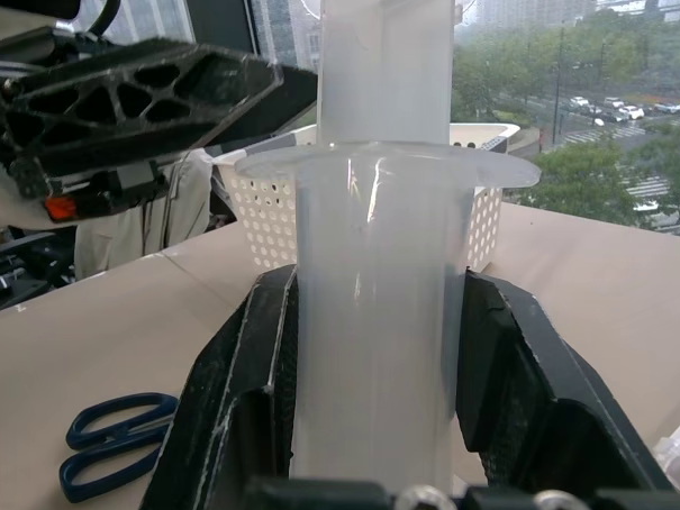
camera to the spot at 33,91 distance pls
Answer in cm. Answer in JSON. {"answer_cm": 9.7}
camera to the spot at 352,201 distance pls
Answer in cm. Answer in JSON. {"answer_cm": 8.0}
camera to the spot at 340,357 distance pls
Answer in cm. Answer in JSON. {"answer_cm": 8.3}
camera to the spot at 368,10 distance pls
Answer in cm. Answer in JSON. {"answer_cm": 8.4}
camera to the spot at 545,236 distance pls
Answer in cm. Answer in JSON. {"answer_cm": 44.3}
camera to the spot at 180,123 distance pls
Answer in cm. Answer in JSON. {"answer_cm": 9.6}
